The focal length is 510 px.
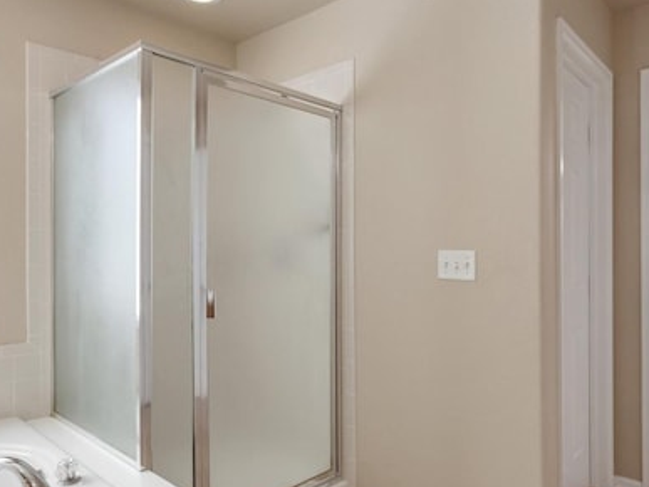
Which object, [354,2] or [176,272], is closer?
[176,272]

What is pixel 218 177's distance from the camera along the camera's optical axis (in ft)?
6.76

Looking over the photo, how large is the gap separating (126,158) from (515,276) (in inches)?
60.0

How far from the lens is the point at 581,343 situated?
8.44ft

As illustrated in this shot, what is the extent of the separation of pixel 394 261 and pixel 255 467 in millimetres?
1083

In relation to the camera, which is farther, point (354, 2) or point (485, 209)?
point (354, 2)

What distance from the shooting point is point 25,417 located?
226 centimetres

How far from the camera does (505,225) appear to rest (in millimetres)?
1973

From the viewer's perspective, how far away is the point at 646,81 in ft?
8.61

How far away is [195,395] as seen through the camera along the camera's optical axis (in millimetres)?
1991

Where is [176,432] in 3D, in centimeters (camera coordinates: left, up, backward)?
(57, -72, -196)

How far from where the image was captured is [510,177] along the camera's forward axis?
1961 mm

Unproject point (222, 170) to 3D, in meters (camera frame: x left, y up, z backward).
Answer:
(0.41, 0.30, -2.07)

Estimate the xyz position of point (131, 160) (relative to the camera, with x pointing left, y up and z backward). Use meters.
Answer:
(0.70, 0.30, -1.85)

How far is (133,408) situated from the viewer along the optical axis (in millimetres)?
1826

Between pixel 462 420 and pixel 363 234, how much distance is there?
3.09ft

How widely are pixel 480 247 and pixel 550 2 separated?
3.22ft

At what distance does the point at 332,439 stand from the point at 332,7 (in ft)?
7.13

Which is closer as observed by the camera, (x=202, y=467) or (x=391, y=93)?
(x=202, y=467)

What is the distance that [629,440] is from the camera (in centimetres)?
266

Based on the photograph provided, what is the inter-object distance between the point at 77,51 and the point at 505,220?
2.11m
